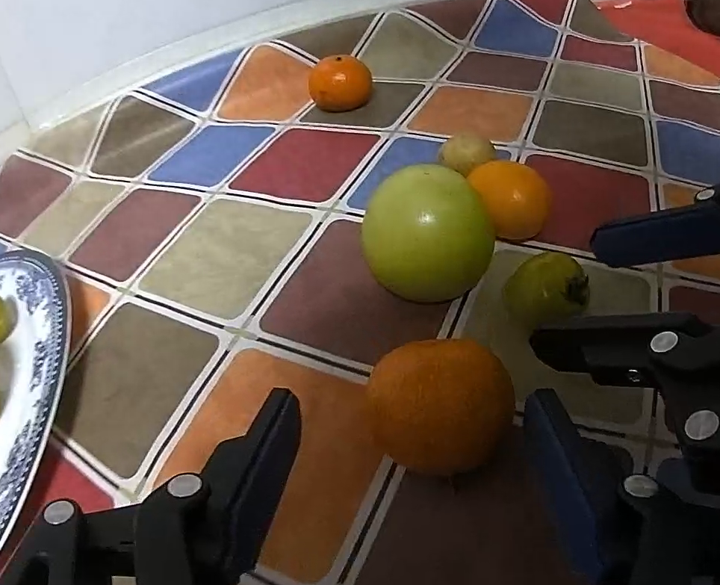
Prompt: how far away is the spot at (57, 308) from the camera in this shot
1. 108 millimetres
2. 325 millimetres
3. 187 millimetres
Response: 3

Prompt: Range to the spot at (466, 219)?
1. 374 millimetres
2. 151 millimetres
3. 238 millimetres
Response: 2

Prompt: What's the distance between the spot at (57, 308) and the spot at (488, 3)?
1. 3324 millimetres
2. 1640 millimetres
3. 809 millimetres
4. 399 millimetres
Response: 4

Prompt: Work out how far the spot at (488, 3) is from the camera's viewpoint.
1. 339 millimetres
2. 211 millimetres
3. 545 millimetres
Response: 1

